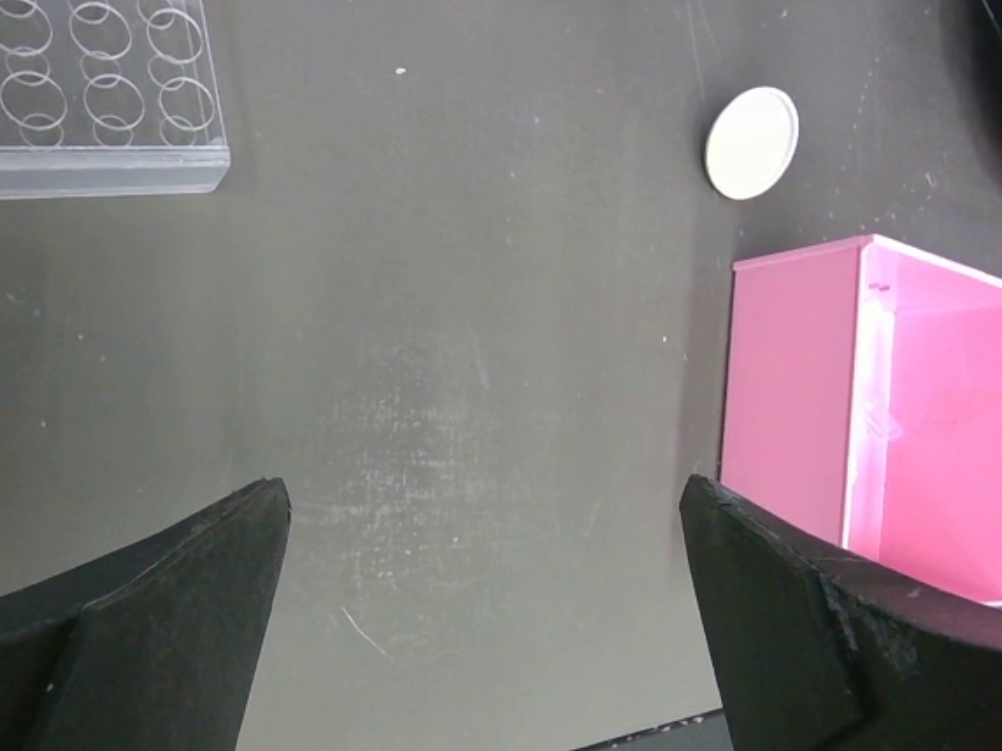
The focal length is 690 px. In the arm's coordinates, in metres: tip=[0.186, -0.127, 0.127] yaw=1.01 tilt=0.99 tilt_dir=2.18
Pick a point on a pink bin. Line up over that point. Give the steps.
Pink bin: pixel (876, 414)
Spot straight below the gripper: (322, 462)
Gap right in the image ≈ 0.340 m
Gap up in the image ≈ 0.014 m
Image right, in the arm's axes = (cos(yaw), sin(yaw)) = (cos(1.01), sin(1.01)) = (0.532, 0.847)
Image up, in the arm's axes = (-sin(yaw), cos(yaw)) = (-0.847, 0.532)
Move = gap right × image right + gap up × image up = 0.340 × (0.532, 0.847) + 0.014 × (-0.847, 0.532) = (0.169, 0.295) m
Goal = tip + move = (0.186, -0.127) + (0.169, 0.295) = (0.355, 0.168) m
Length of the move = √(0.169² + 0.295²) = 0.340 m
Lined up already (within 0.02 m)? 0.340 ≥ 0.02, so no
